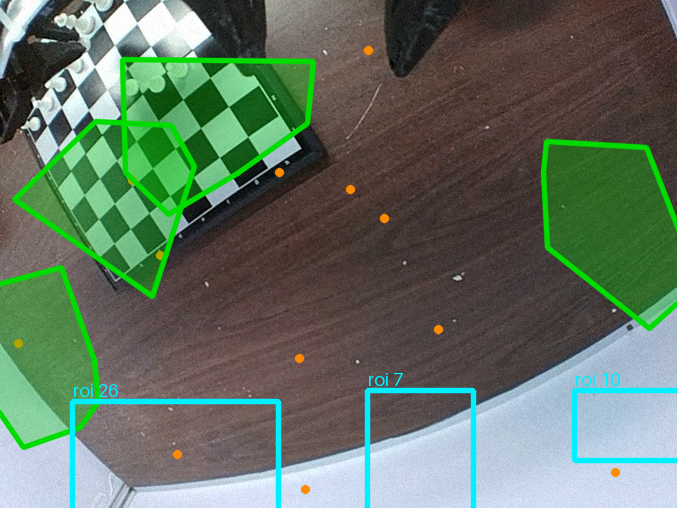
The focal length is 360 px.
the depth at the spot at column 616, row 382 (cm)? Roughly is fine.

About 30 cm

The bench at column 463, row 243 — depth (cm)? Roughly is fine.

About 31 cm

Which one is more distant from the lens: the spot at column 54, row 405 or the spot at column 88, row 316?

The spot at column 54, row 405

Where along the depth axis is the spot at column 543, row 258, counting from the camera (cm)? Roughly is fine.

About 31 cm

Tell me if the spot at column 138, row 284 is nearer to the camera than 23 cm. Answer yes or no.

No

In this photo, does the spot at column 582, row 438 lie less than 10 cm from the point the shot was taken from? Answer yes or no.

No

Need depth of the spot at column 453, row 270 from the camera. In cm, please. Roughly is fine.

About 32 cm

